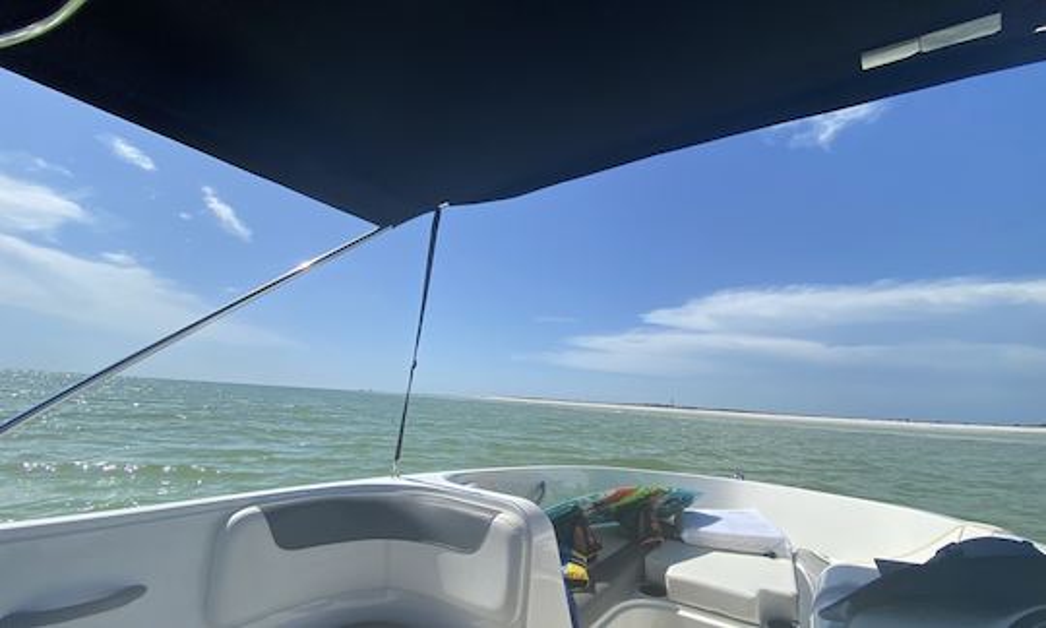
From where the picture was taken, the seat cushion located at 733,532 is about eight feet away.
